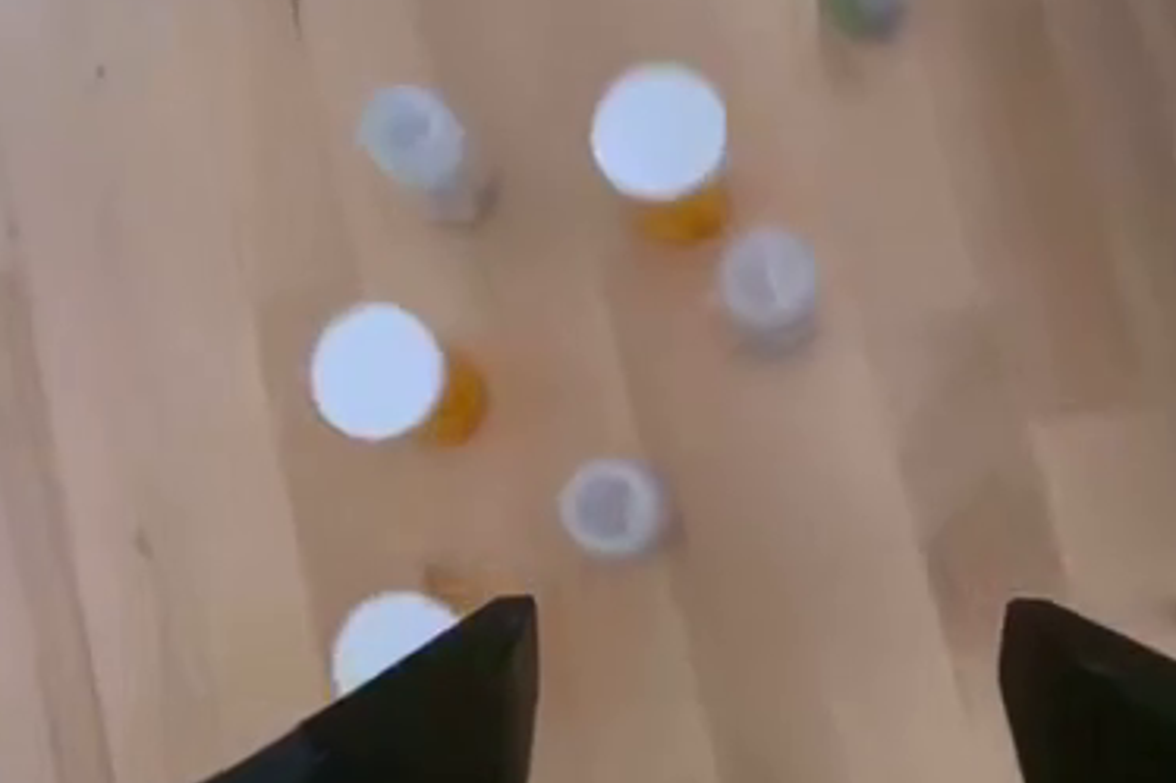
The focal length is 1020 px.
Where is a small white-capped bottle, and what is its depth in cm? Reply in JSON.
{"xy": [413, 139], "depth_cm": 34.3}
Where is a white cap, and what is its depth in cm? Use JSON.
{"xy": [658, 121], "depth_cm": 32.8}
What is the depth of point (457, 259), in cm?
40.0
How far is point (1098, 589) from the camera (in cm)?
36.7
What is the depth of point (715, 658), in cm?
37.8
